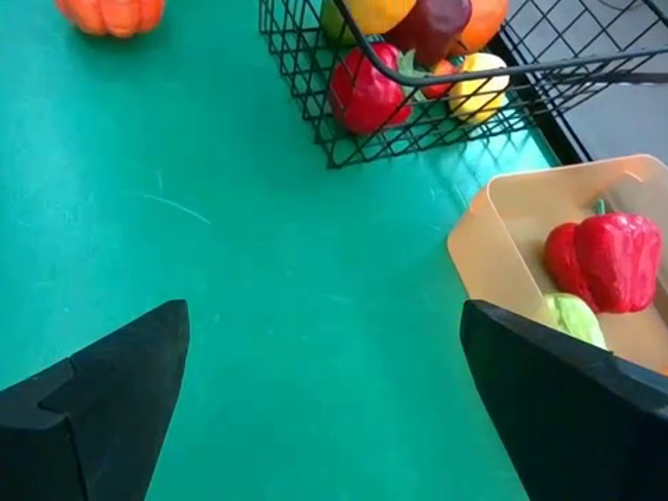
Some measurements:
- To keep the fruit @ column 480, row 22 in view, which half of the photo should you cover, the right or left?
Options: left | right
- left
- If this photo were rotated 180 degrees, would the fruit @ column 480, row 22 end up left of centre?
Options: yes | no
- yes
